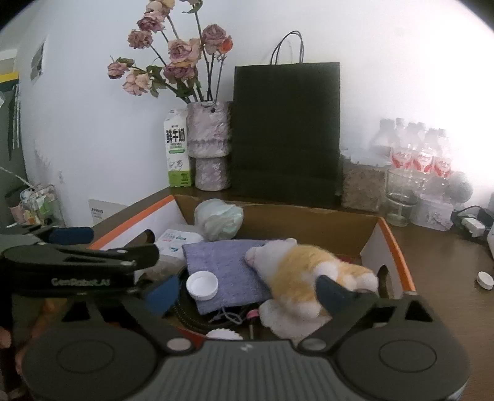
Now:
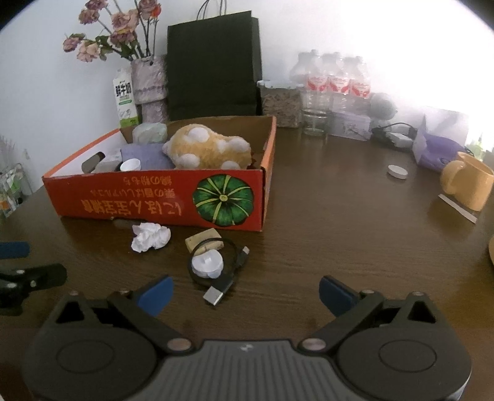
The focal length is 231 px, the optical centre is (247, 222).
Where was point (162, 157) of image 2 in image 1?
[246, 270]
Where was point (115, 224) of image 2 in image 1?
hidden
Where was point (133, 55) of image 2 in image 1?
[190, 97]
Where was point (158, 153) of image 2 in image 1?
[239, 261]
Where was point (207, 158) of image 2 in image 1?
hidden
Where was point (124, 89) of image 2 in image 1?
[176, 136]
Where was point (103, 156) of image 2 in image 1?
[153, 237]
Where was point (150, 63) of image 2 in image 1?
[212, 110]
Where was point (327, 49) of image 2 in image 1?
[410, 117]
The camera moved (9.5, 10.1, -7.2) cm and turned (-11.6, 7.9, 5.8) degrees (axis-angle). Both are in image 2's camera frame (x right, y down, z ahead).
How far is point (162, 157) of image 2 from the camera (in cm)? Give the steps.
In image 1: (246, 270)
Lens distortion: too large to triangulate
Estimated depth ≈ 31.9 cm
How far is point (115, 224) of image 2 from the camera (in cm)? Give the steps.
In image 1: hidden, so can't triangulate
Estimated depth ≈ 26.1 cm
